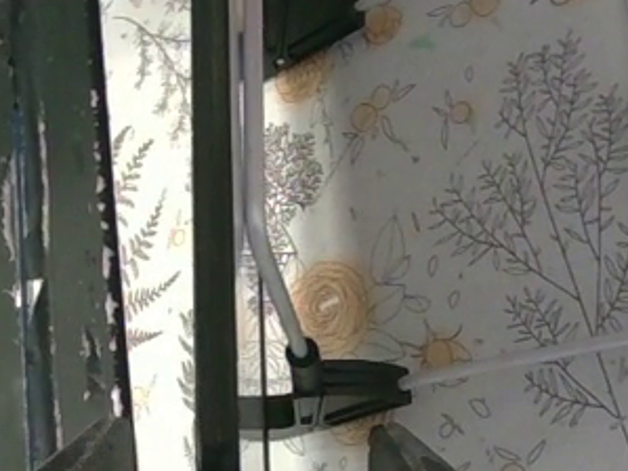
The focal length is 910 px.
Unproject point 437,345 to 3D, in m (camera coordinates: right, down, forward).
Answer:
(0.043, 0.039, 0.321)

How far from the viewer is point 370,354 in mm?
336

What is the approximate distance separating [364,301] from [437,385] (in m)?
0.046

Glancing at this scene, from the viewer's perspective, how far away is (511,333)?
30.7 centimetres

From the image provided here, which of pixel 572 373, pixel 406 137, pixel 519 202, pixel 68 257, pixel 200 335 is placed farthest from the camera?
pixel 68 257

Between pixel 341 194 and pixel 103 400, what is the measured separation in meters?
0.148

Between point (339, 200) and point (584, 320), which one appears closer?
point (584, 320)

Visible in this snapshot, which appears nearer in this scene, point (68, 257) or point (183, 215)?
point (183, 215)

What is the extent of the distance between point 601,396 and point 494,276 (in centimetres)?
5.5

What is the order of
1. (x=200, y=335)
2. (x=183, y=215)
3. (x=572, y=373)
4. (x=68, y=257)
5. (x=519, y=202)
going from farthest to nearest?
(x=68, y=257) > (x=183, y=215) > (x=519, y=202) > (x=572, y=373) > (x=200, y=335)

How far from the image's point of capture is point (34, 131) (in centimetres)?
49.3

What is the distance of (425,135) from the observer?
34.9cm

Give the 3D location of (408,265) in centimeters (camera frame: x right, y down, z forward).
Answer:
(3.4, 1.2, 33.7)

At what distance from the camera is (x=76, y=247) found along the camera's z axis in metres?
0.448

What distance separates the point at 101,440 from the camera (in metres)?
0.127

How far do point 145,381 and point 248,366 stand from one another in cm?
27.6

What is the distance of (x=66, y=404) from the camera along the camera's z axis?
423 mm

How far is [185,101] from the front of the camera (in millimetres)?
431

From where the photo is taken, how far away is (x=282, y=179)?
38.3cm

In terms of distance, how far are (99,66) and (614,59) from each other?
265 millimetres

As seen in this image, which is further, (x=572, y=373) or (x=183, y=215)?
(x=183, y=215)

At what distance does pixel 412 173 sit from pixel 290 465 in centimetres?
11.9

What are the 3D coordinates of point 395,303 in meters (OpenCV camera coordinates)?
(0.029, 0.026, 0.336)
